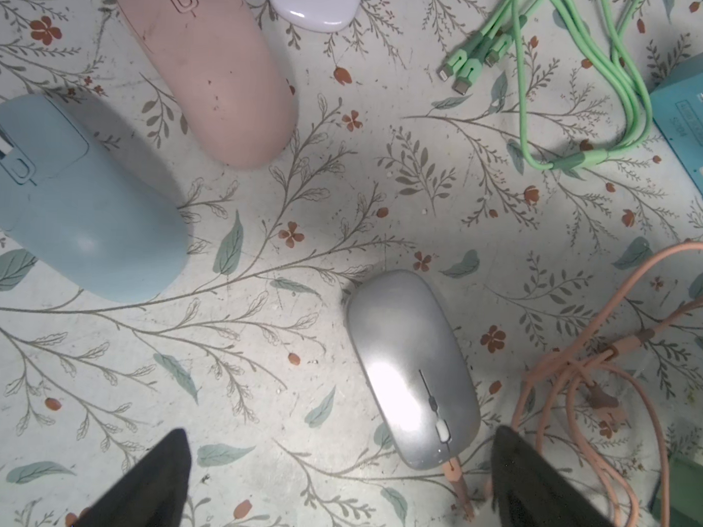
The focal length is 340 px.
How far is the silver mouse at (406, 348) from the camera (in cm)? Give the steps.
Physical size: about 12.7 cm
Opposite edges: (377, 275), (456, 470)
Apparent size = sqrt((456 - 377)^2 + (470 - 275)^2) = 210 px
Distance = focal length * physical size / apparent size = 340 * 12.7 / 210 = 20.6 cm
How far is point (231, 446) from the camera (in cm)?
19.6
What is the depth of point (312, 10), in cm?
19.3
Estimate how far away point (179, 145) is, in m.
0.195
